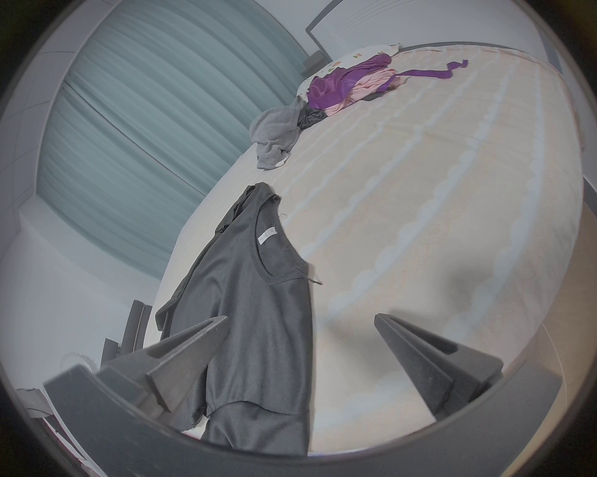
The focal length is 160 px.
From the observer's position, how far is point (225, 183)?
2.728 ft

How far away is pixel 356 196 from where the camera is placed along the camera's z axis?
7.17 inches

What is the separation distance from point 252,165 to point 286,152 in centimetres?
27.4

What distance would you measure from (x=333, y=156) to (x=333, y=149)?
0.087ft

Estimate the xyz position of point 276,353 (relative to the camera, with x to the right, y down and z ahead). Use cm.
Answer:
(-2.0, 11.0, 13.4)

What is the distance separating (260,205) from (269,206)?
1.7 cm

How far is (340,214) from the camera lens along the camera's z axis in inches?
7.26

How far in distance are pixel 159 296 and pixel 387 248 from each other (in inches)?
42.19

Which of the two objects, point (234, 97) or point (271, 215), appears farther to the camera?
point (234, 97)

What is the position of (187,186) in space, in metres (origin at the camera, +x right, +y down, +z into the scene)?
(-1.122, -0.532, 1.395)

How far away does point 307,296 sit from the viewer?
0.152 metres

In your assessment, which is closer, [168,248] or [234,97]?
[234,97]

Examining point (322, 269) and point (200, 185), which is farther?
point (200, 185)

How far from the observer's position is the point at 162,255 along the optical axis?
175.6cm

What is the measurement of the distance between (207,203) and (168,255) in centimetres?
150.7

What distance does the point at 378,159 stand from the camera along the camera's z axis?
18.7cm

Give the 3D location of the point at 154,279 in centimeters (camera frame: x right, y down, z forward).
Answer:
(-217.7, 62.1, 189.9)

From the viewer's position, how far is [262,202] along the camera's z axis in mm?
290

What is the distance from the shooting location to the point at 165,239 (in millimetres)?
1643

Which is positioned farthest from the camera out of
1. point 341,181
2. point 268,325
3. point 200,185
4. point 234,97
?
point 200,185

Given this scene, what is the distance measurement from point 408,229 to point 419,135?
0.147 m

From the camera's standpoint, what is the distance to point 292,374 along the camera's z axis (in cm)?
11.3

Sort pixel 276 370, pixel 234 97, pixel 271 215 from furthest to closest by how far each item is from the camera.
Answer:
pixel 234 97 → pixel 271 215 → pixel 276 370
